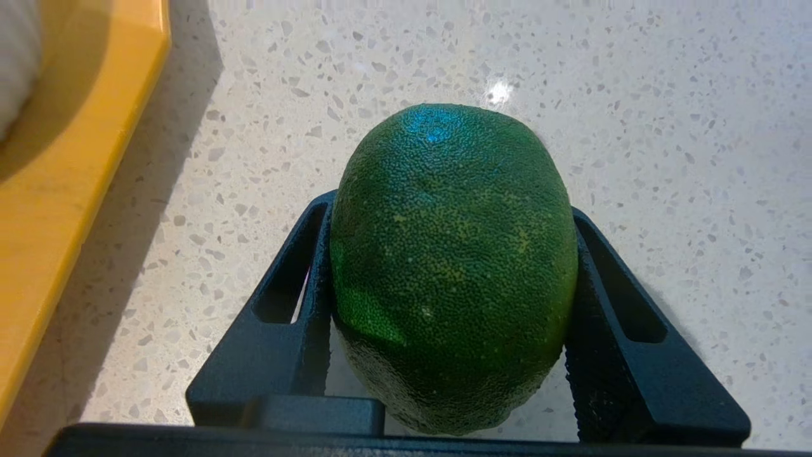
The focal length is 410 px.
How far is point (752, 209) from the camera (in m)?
0.177
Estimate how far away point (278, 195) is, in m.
0.146
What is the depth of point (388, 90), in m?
0.158
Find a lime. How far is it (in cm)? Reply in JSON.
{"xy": [450, 266], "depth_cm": 7.8}
